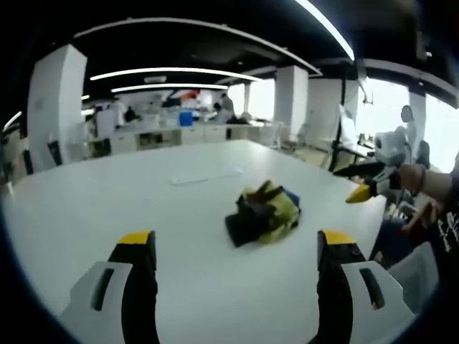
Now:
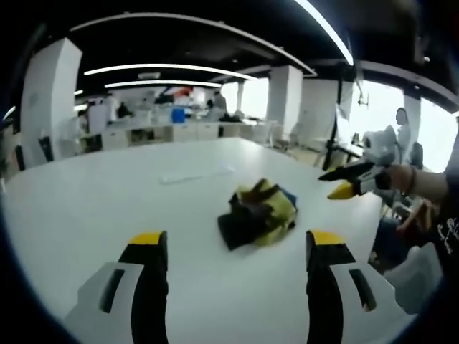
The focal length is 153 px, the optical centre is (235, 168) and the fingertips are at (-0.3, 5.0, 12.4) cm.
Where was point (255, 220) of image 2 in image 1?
[258, 219]
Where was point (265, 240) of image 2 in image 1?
[268, 238]
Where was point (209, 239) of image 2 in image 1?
[216, 238]
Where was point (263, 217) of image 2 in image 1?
[266, 216]
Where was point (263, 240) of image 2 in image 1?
[266, 238]
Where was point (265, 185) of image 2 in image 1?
[269, 186]
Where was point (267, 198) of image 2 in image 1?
[270, 199]
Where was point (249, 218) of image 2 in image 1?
[254, 218]
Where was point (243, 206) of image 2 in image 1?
[248, 207]
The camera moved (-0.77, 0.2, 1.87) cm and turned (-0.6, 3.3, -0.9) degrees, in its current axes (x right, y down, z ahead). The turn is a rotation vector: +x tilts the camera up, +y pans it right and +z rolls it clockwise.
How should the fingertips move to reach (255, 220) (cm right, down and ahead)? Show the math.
Match in image 1: (258, 219)
Lens distortion: small
With the camera's turn undone = (258, 219) rotated by (0.6, -3.3, 0.9) degrees = (248, 217)
Shift in x = 248 − 255 = -7 px, too small to triangulate
Depth by eye ≈ 27.8 cm
Right of the camera ≈ 3.8 cm
Down from the camera ≈ 9.9 cm
From the fingertips = (right, down, depth) − fingertips = (3.8, 9.9, 27.8) − (-0.3, 5.0, 12.4) = (4.1, 4.9, 15.4) cm
Between the fingers? no
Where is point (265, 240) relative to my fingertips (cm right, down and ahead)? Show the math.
Match in image 1: (268, 238)
Lens distortion: small
With the camera's turn undone = (268, 238) rotated by (0.6, -3.3, 0.9) degrees = (258, 236)
Shift in x = 258 − 265 = -7 px, too small to triangulate
Depth by eye ≈ 27.7 cm
Right of the camera ≈ 6.0 cm
Down from the camera ≈ 14.4 cm
From the fingertips = (right, down, depth) − fingertips = (6.0, 14.4, 27.7) − (-0.3, 5.0, 12.4) = (6.3, 9.4, 15.3) cm
Between the fingers? no
